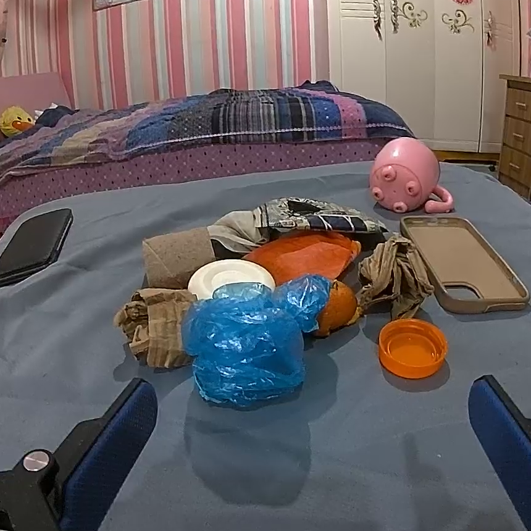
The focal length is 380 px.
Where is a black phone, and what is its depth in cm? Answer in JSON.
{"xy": [33, 245], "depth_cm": 34.4}
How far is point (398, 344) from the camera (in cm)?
22.1
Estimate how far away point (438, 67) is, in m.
2.391
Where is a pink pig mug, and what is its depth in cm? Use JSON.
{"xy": [404, 173], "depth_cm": 39.1}
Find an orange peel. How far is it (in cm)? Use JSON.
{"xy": [339, 305], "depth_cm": 23.4}
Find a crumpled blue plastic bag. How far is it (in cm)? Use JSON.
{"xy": [246, 349], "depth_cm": 16.6}
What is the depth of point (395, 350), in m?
0.217
